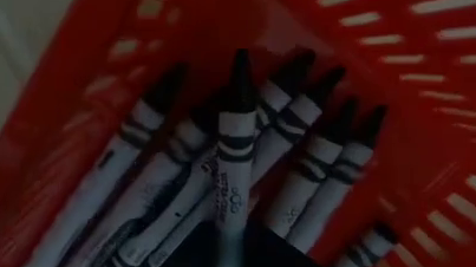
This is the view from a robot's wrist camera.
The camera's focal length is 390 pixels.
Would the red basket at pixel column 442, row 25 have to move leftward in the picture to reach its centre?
yes
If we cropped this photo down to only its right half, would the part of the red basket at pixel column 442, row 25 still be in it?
yes
